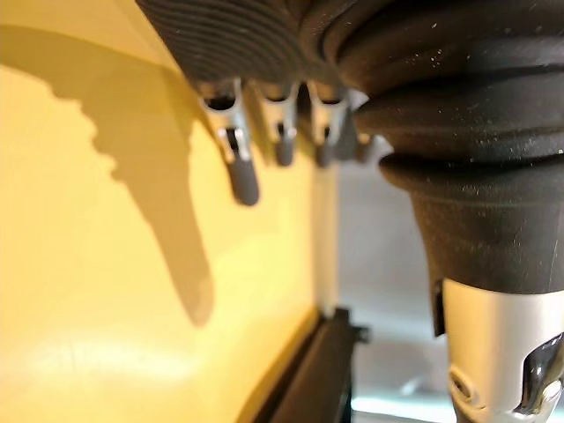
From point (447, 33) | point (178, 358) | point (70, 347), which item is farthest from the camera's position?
point (178, 358)

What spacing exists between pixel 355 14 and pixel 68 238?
77 millimetres

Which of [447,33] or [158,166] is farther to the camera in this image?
[158,166]

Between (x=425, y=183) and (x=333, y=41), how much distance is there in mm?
36

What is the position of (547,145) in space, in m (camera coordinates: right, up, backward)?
(0.040, 0.011, -0.041)

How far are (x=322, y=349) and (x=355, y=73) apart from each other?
0.178 meters

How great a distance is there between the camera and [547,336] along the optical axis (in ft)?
0.158

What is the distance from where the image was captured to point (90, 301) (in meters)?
0.066

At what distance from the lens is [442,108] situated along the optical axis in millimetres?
44

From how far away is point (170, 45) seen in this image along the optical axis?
0.073m

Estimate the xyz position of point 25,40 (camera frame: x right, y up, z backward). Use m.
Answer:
(-0.046, 0.031, -0.045)

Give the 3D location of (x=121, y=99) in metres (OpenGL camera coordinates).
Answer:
(-0.046, 0.033, -0.073)

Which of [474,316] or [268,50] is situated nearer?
[474,316]

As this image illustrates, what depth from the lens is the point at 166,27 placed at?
67 mm

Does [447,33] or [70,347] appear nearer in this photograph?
[447,33]

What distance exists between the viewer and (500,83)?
0.040 meters

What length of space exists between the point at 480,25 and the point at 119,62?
8.1 cm

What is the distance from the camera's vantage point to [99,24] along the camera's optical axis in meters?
0.061

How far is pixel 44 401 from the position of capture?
0.057 metres

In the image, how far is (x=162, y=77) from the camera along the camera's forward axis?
8.4 cm

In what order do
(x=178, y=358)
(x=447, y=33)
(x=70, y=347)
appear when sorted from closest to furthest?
1. (x=447, y=33)
2. (x=70, y=347)
3. (x=178, y=358)

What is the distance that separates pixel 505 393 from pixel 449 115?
56mm

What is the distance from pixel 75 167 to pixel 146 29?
0.157 feet
